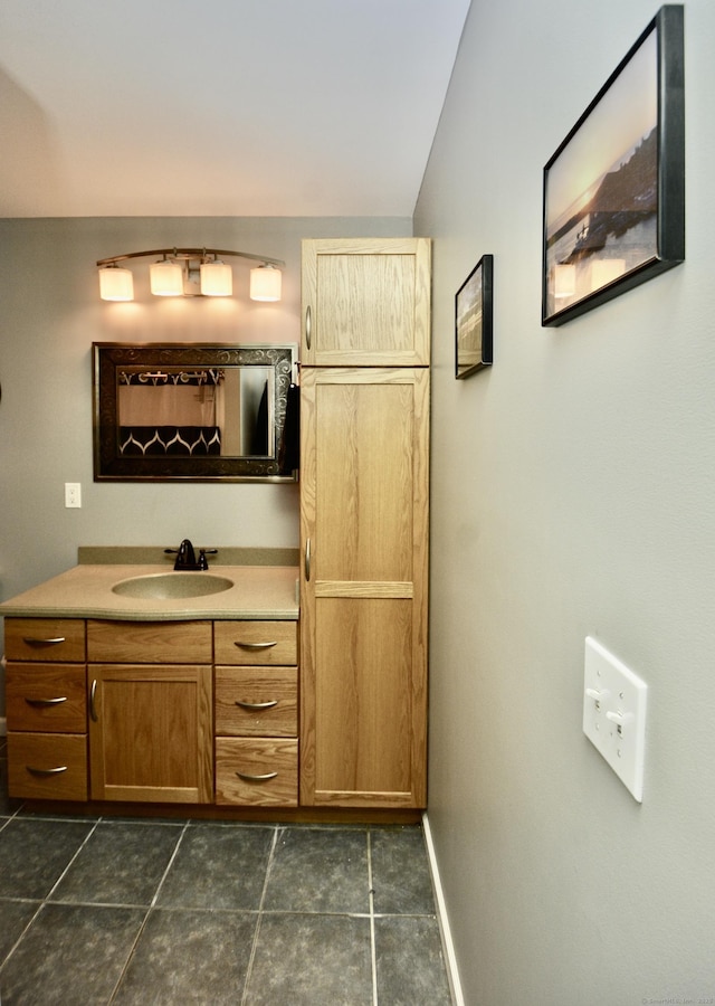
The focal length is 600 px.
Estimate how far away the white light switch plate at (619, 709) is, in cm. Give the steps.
Endpoints: (587, 637), (641, 802)
Physical size ~ 19.0 cm
Apparent size = sqrt((641 - 587)**2 + (802 - 637)**2) = 174 px
Distance = focal length * physical size / apparent size = 600 * 19.0 / 174 = 65.5 cm
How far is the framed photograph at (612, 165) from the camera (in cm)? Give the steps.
Endpoints: (680, 5), (542, 325)
Physical size ~ 35.6 cm
Apparent size = sqrt((680 - 542)**2 + (325 - 5)**2) = 348 px
Distance = focal length * physical size / apparent size = 600 * 35.6 / 348 = 61.4 cm
